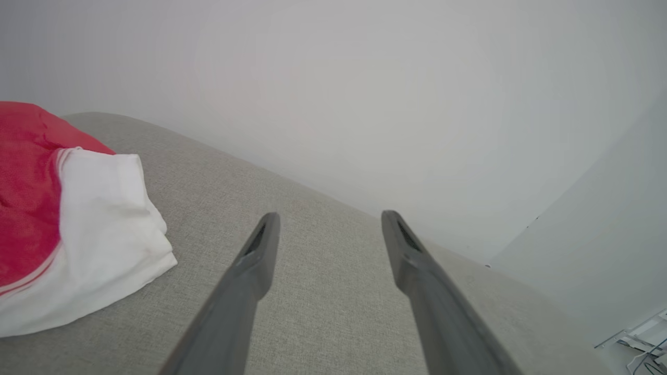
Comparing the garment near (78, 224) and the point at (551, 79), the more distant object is the point at (551, 79).
